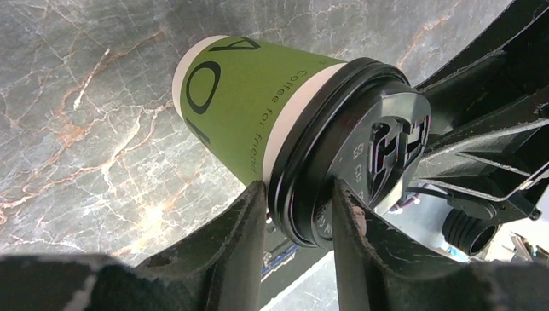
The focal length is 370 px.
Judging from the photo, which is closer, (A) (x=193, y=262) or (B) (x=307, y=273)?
(A) (x=193, y=262)

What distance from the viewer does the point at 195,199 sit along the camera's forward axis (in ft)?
0.857

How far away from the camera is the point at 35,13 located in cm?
15.5

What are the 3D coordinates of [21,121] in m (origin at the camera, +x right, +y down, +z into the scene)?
(-0.112, -0.015, 0.171)

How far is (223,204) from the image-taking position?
0.931 ft

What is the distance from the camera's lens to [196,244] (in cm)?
8.5

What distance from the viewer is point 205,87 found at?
17.7 cm

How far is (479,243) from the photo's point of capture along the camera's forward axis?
2.409 ft

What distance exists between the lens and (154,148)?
222 mm

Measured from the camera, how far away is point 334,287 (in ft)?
1.626

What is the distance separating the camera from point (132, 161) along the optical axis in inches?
8.49

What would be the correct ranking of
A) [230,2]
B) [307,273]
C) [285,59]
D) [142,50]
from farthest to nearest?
[307,273], [230,2], [142,50], [285,59]

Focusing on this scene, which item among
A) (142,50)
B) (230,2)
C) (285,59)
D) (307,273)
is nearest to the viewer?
(285,59)

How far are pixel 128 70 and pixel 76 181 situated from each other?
0.212 feet

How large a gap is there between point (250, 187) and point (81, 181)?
0.115m

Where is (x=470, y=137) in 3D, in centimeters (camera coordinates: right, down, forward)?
(9.6, -0.9, 17.3)

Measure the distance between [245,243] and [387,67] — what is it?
8.9 cm

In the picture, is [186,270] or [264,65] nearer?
[186,270]

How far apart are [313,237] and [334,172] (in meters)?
0.030

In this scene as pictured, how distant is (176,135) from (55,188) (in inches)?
2.66

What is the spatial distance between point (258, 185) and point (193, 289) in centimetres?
8.5

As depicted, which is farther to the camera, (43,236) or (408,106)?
(43,236)

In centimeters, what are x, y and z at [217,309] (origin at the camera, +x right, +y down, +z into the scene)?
(-0.9, 2.6, 6.4)
